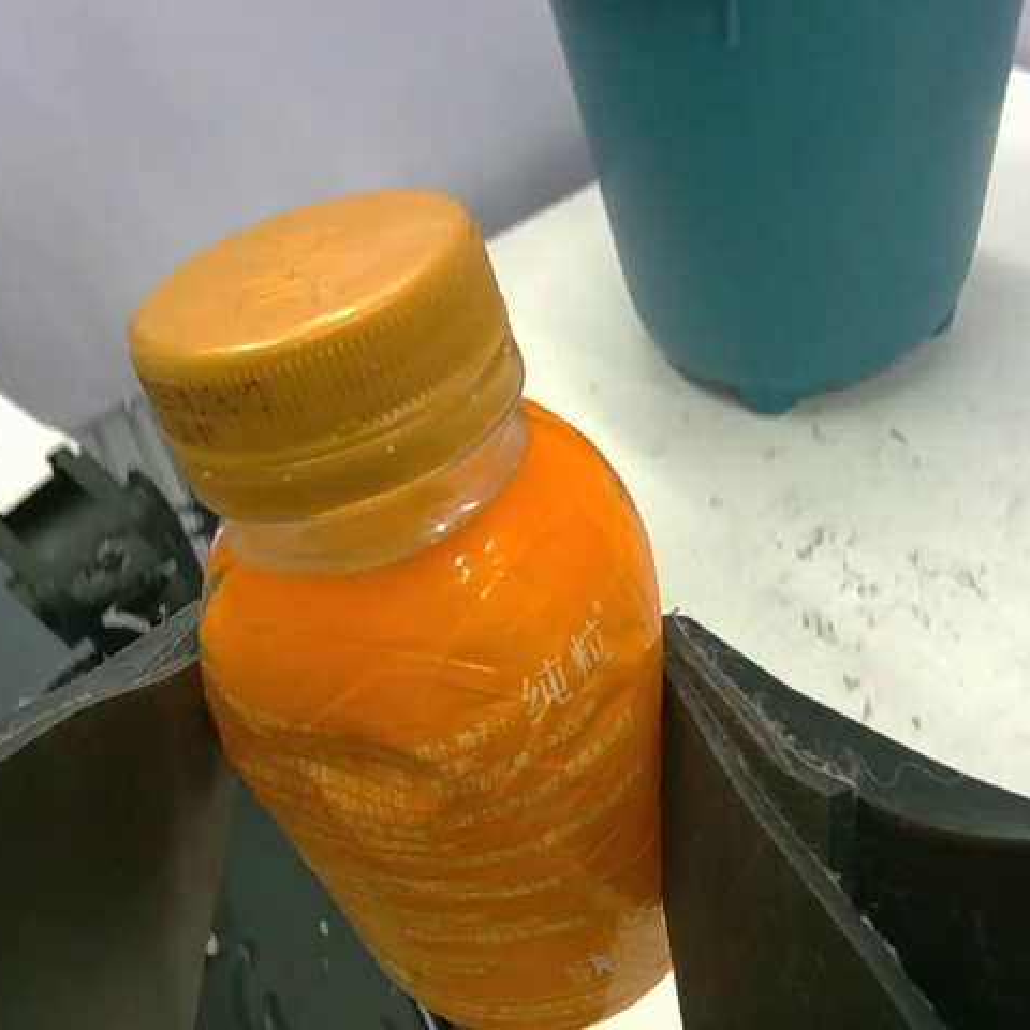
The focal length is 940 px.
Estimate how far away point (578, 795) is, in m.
0.107
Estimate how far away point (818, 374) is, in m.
0.537
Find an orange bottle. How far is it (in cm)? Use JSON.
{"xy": [430, 616], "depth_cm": 9.6}
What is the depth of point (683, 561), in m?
0.517
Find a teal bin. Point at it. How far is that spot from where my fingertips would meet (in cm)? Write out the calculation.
Where the fingertips would meet: at (440, 628), depth ≈ 14.9 cm
Teal bin: at (790, 119), depth ≈ 41.4 cm
Forward = object depth − fingertip depth = 41.4 − 14.9 = 26.5 cm
Right of the fingertips ≈ 15.2 cm
Down from the fingertips ≈ -19.5 cm
Distance = √(forward² + right² + down²) = √(26.5² + 15.2² + (-19.5)²) = 36.2 cm
